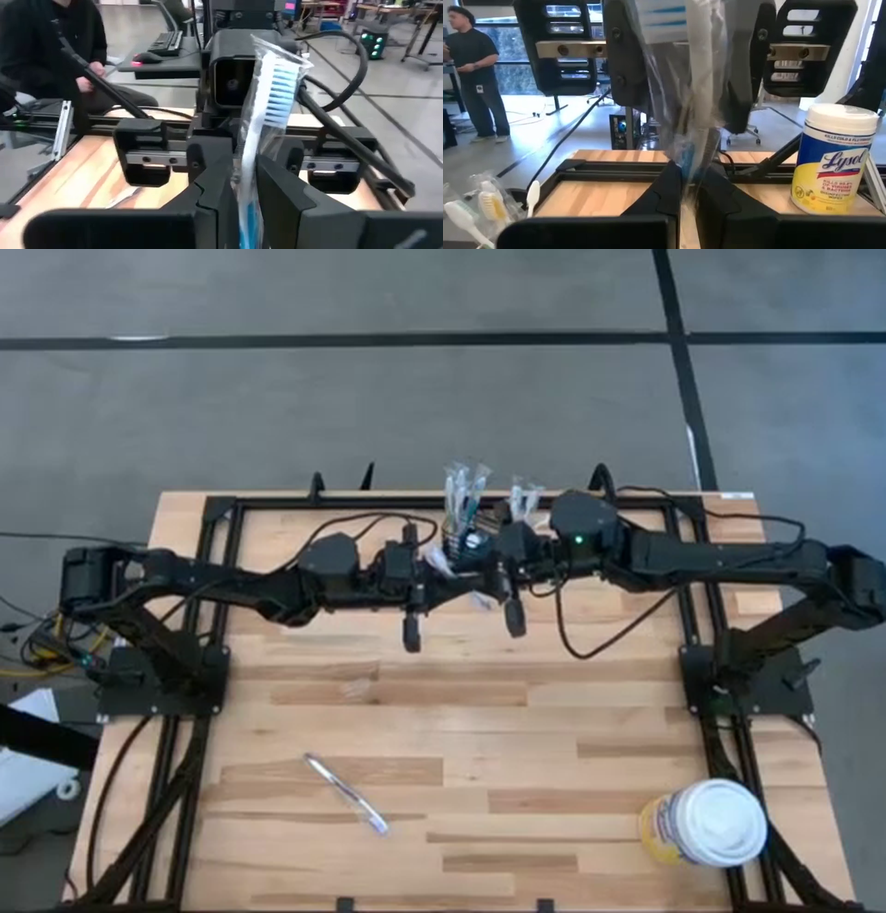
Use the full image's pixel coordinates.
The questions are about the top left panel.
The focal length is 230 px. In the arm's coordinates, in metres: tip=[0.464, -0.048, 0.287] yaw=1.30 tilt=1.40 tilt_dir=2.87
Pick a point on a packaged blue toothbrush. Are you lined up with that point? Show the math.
Packaged blue toothbrush: at (267, 117)
Going straight down, the gripper lands at: (243, 162)
Error right in the image ~ 0.012 m
Error up in the image ~ 0.015 m
Image right, in the arm's axes = (cos(yaw), sin(yaw)) = (cos(1.30), sin(1.30)) = (0.267, 0.964)
Image up, in the arm's axes = (-sin(yaw), cos(yaw)) = (-0.964, 0.267)
Move = error right * image right + error up * image up = 0.012 * (0.267, 0.964) + 0.015 * (-0.964, 0.267) = (-0.011, 0.016) m
Target = tip + move = (0.464, -0.048) + (-0.011, 0.016) = (0.453, -0.032) m
Length of the move = sqrt((-0.011)**2 + 0.016**2) = 0.019 m
Lined up (within 0.02 m)? 0.019 < 0.02, so yes
